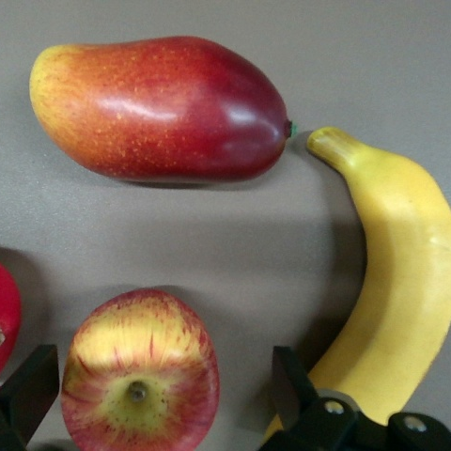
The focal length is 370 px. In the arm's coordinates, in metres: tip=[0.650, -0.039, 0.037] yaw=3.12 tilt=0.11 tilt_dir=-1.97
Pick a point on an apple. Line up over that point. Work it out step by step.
Apple: pixel (140, 381)
Where the gripper would land: (165, 367)
Error right in the picture ≈ -0.010 m
Error up in the picture ≈ 0.001 m
Picture right, in the arm's axes = (cos(yaw), sin(yaw)) = (cos(3.12), sin(3.12)) = (-1.000, 0.022)
Picture up, in the arm's axes = (-sin(yaw), cos(yaw)) = (-0.022, -1.000)
Move = error right × picture right + error up × picture up = -0.010 × (-1.000, 0.022) + 0.001 × (-0.022, -1.000) = (0.010, -0.001) m
Target = tip + move = (0.650, -0.039) + (0.010, -0.001) = (0.660, -0.040) m
Distance to move = √(0.010² + (-0.001)²) = 0.010 m
Lined up already (within 0.02 m)? 0.010 < 0.02, so yes
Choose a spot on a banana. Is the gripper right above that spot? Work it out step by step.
Banana: pixel (386, 347)
Where the gripper would land: (165, 367)
Error right in the picture ≈ 0.105 m
Error up in the picture ≈ 0.004 m
Picture right, in the arm's axes = (cos(yaw), sin(yaw)) = (cos(3.12), sin(3.12)) = (-1.000, 0.022)
Picture up, in the arm's axes = (-sin(yaw), cos(yaw)) = (-0.022, -1.000)
Move = error right × picture right + error up × picture up = 0.105 × (-1.000, 0.022) + 0.004 × (-0.022, -1.000) = (-0.105, -0.002) m
Target = tip + move = (0.650, -0.039) + (-0.105, -0.002) = (0.545, -0.041) m
Distance to move = √((-0.105)² + (-0.002)²) = 0.105 m
Lined up (within 0.02 m)? 0.105 ≥ 0.02, so no
